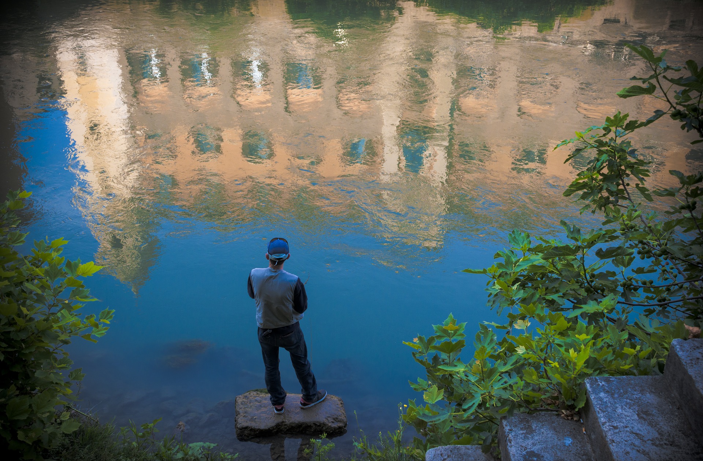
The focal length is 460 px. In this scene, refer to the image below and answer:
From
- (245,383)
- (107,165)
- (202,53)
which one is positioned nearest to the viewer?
(245,383)

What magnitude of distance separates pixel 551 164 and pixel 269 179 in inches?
228

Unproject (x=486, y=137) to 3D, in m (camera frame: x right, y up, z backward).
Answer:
(3.18, 2.21, -10.96)

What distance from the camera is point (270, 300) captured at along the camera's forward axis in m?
3.62

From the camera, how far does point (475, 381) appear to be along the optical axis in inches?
78.8

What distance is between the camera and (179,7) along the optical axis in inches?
725

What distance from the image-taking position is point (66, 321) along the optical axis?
7.79 feet

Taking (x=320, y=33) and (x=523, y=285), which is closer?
(x=523, y=285)

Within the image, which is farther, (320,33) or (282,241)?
(320,33)

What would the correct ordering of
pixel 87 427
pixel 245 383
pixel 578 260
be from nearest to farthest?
pixel 578 260 → pixel 87 427 → pixel 245 383

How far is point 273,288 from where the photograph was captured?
3607 millimetres

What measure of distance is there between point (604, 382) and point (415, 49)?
49.0 feet

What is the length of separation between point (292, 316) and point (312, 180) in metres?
5.51

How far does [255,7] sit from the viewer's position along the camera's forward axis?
18.5 m

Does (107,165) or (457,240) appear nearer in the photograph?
(457,240)

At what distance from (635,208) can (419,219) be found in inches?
195

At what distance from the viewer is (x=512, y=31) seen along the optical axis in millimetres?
16281

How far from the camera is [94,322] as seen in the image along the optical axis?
8.34 feet

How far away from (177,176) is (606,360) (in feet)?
27.9

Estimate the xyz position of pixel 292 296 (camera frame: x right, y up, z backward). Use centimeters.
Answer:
(-47, -52, -364)

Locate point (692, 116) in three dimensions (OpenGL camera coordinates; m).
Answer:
(1.49, 0.50, -2.03)

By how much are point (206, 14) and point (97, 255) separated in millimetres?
14310

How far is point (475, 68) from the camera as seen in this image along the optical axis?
47.4ft
